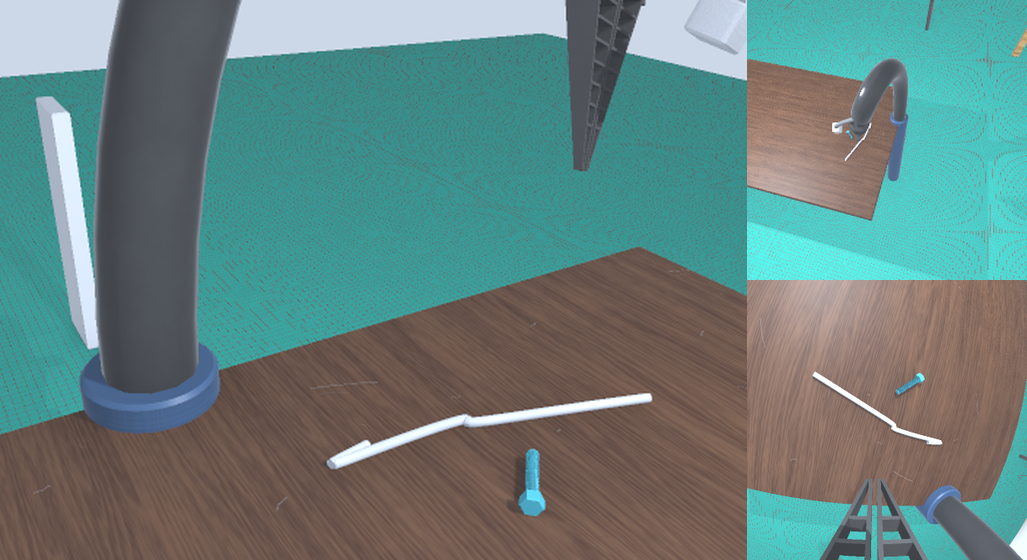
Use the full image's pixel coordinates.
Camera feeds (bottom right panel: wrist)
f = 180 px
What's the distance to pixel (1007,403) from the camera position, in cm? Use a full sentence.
The picture puts pixel (1007,403) at a depth of 37.9 centimetres.
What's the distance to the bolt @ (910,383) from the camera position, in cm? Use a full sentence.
The picture puts the bolt @ (910,383) at a depth of 25.6 centimetres.
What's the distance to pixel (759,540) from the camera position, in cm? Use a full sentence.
The picture puts pixel (759,540) at a depth of 86.0 centimetres.
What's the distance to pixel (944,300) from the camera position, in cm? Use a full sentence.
The picture puts pixel (944,300) at a depth of 26.2 centimetres.
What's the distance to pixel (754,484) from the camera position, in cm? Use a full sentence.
The picture puts pixel (754,484) at a depth of 20.2 centimetres.
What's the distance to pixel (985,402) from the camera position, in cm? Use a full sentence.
The picture puts pixel (985,402) at a depth of 34.1 centimetres.
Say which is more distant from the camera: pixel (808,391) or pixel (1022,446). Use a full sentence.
Of pixel (808,391) and pixel (1022,446), the camera is farther from pixel (1022,446).
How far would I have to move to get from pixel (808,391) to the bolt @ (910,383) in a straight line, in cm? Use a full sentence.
Measured point to point, pixel (808,391) and the bolt @ (910,383) are 14.1 centimetres apart.
